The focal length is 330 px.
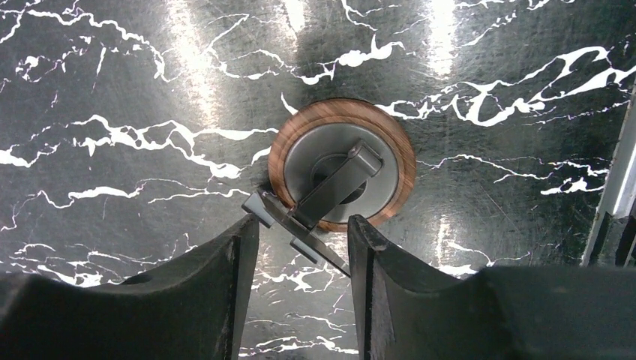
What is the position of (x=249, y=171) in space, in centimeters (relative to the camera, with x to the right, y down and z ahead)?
(-4.7, -0.8, 22.2)

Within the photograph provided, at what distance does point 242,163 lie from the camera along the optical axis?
8.66 inches

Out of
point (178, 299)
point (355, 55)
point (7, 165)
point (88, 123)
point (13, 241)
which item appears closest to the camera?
point (178, 299)

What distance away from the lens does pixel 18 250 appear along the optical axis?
11.06 inches

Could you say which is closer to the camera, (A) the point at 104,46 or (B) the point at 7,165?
(A) the point at 104,46

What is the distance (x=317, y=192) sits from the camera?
18.8cm

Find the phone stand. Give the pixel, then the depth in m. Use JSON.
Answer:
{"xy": [340, 169], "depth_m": 0.181}

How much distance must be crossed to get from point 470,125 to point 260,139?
0.425 ft

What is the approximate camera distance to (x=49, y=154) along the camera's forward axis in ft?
0.76

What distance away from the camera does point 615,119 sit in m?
0.18

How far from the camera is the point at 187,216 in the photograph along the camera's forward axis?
0.807ft

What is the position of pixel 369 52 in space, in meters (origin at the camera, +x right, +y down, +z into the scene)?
(0.028, -0.072, 0.179)

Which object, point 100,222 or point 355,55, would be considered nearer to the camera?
point 355,55

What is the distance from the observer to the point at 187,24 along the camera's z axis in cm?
18.0

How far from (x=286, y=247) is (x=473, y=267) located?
0.472 ft

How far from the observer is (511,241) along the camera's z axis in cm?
23.1

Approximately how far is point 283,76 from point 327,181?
67 mm

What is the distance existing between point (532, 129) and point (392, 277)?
0.17 metres
